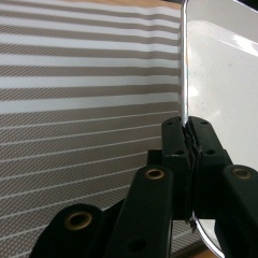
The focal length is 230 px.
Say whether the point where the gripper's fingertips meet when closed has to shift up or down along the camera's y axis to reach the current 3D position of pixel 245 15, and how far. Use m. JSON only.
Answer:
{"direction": "up", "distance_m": 0.093}

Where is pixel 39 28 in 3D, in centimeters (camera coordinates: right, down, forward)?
(-8.5, -9.7, 23.7)

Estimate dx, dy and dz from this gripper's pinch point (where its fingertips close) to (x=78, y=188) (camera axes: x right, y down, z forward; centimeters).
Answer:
(-6.4, 3.8, 7.3)

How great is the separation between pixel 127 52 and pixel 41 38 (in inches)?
3.34

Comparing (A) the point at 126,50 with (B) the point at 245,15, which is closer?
(B) the point at 245,15

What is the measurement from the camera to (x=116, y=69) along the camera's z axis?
24.4cm

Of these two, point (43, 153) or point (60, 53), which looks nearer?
point (43, 153)

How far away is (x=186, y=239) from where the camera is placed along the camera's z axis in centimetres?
19.1

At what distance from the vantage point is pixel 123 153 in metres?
0.21

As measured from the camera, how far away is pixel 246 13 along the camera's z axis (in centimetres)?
16.3

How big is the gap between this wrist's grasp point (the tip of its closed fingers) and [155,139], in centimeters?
11.2

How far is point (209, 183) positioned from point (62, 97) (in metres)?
0.17

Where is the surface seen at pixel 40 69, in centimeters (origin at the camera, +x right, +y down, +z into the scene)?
(-7.7, -5.3, 21.8)

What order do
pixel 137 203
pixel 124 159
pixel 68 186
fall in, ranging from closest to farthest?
pixel 137 203
pixel 68 186
pixel 124 159

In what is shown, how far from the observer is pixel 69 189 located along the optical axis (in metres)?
0.18

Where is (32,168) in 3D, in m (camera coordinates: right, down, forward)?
(-0.069, 0.029, 0.181)

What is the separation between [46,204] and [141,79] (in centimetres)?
14.9

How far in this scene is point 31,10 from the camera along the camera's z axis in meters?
0.25

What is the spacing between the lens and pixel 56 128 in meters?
0.20

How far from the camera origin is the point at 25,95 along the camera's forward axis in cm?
20.4

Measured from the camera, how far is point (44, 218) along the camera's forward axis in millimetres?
169

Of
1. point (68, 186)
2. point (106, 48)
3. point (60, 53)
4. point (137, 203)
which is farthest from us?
point (106, 48)

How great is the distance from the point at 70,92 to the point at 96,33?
8.2 centimetres

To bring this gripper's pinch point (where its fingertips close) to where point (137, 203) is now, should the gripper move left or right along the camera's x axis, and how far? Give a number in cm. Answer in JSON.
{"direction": "left", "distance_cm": 2.4}

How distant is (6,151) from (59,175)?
1.62 inches

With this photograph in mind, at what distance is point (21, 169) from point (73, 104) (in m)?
0.07
